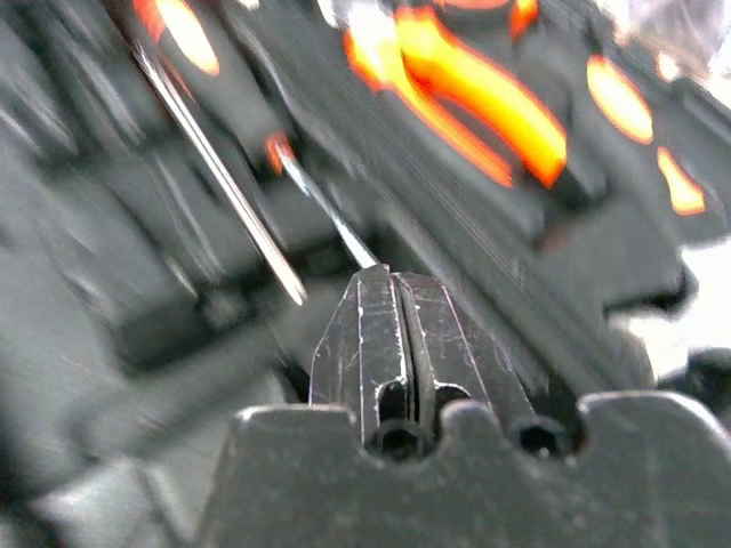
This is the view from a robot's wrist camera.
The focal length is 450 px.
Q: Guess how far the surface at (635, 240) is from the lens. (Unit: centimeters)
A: 17.3 centimeters
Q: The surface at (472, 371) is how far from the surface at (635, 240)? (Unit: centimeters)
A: 13.9 centimeters
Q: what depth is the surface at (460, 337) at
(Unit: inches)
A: 3.0 inches
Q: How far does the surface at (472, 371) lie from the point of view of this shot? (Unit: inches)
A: 2.7 inches
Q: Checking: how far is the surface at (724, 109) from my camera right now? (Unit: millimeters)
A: 234 millimeters
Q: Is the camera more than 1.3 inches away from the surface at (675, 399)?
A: yes
